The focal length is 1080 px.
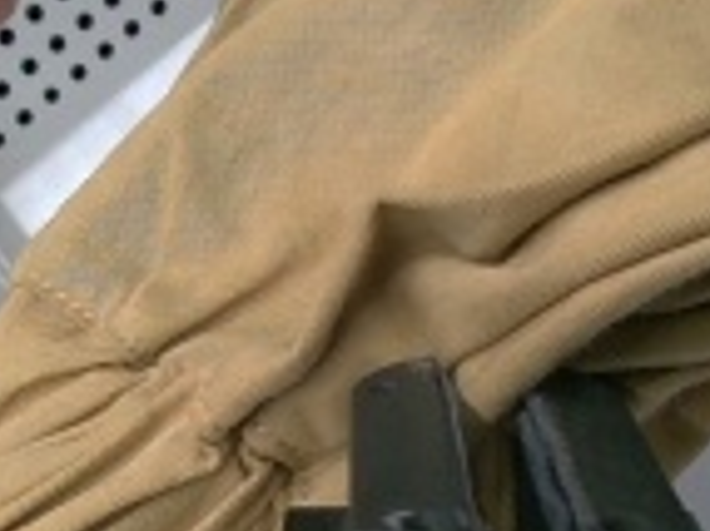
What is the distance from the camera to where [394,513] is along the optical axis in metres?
0.08

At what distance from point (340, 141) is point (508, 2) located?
0.02 meters

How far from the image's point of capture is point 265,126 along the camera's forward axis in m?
0.12

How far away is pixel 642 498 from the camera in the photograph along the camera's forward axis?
7.9 cm

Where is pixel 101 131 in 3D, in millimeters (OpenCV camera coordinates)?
(-107, -56, 467)

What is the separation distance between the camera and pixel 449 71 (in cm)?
11.2

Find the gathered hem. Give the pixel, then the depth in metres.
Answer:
(57, 493), 0.114 metres

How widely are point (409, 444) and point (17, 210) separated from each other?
0.40 metres

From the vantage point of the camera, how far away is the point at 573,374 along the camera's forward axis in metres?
0.11

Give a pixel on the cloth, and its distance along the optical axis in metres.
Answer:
(707,47), 0.095 metres

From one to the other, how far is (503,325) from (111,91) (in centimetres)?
40.1

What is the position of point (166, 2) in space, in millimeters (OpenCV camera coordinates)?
(-81, -112, 477)

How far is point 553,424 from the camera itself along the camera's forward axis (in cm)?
9.2

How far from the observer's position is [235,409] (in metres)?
0.11

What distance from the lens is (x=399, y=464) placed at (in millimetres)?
86

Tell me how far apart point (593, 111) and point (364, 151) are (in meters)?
0.03
